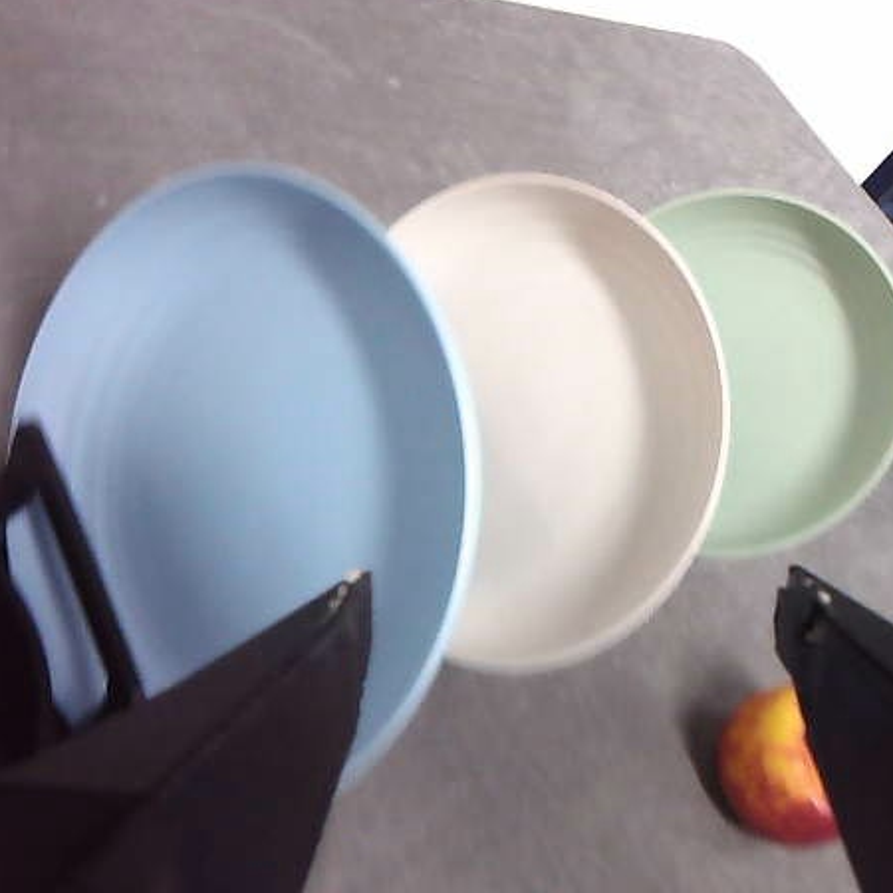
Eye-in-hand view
> If someone accidentally deleted half the image and the apple vanished, which half went, right or left? Return JSON.
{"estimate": "right"}
> Should a planner that only sees the left half of the picture be able to grasp the apple? Return JSON.
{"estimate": "no"}
